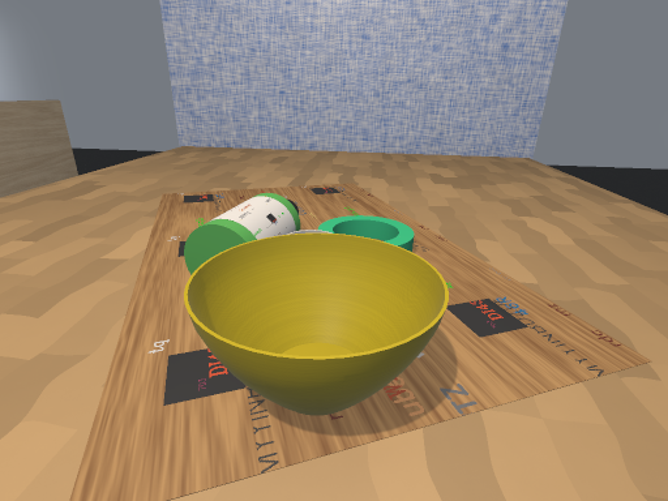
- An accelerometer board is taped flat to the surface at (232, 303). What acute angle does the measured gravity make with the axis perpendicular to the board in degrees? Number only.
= 62
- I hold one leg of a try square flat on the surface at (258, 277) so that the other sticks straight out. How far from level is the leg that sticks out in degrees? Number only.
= 25
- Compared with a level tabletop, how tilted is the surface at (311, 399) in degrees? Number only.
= 60
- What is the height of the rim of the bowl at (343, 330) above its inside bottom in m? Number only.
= 0.068
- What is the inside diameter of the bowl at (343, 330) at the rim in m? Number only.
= 0.138
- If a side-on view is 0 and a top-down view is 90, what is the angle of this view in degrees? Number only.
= 23
